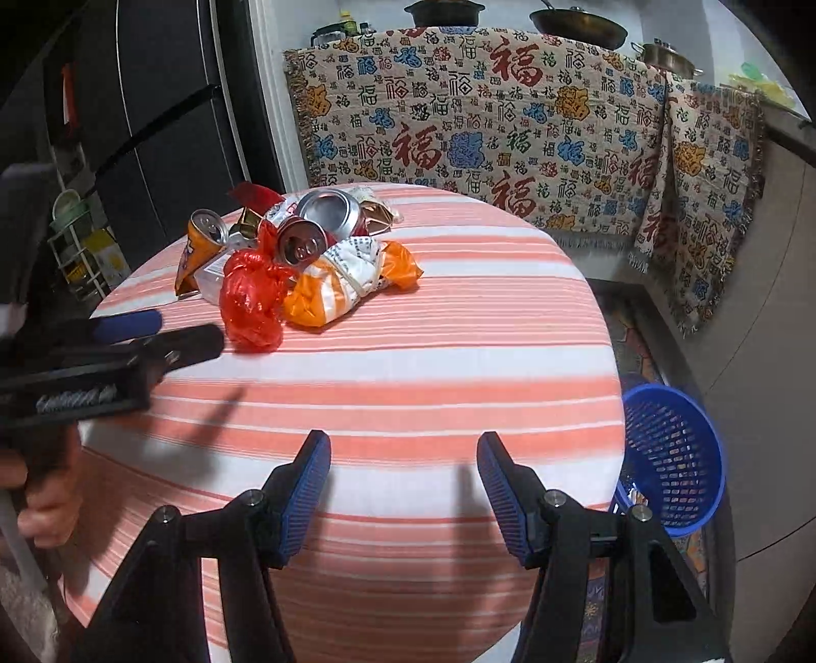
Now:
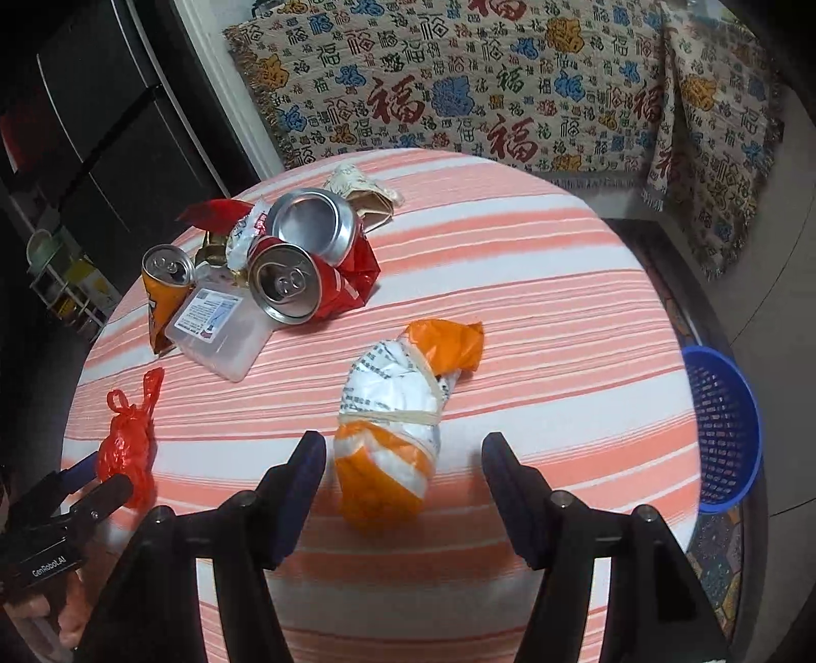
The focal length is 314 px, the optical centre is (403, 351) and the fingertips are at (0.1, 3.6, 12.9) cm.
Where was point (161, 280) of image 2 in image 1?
[203, 233]
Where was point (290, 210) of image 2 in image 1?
[315, 202]
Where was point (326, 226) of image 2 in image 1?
[339, 216]
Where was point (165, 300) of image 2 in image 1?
[202, 249]
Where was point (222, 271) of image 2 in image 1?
[250, 242]
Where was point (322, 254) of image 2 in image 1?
[332, 233]
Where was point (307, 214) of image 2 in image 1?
[326, 207]
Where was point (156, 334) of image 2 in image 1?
[183, 278]
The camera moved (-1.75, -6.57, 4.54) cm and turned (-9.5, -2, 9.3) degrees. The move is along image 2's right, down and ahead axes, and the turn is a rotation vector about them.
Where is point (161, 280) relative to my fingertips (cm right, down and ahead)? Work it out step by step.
Same point in image 1: (203, 233)
Lens distortion: too large to triangulate
Depth ~ 18.6 cm
Right of the camera ~ -18.8 cm
Down from the camera ~ -5.5 cm
Offset = (right, down, depth) - fingertips = (-18.8, -5.5, 18.6) - (0.1, 3.6, 12.9) = (-18.9, -9.1, 5.7) cm
Would closing now pinch that exact spot? no
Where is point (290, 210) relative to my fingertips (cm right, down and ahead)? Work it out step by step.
Same point in image 1: (315, 202)
Lens distortion: too large to triangulate
Depth ~ 17.3 cm
Right of the camera ~ -7.0 cm
Down from the camera ~ -8.8 cm
Offset = (right, down, depth) - fingertips = (-7.0, -8.8, 17.3) - (0.1, 3.6, 12.9) = (-7.1, -12.4, 4.4) cm
Would closing now pinch that exact spot? no
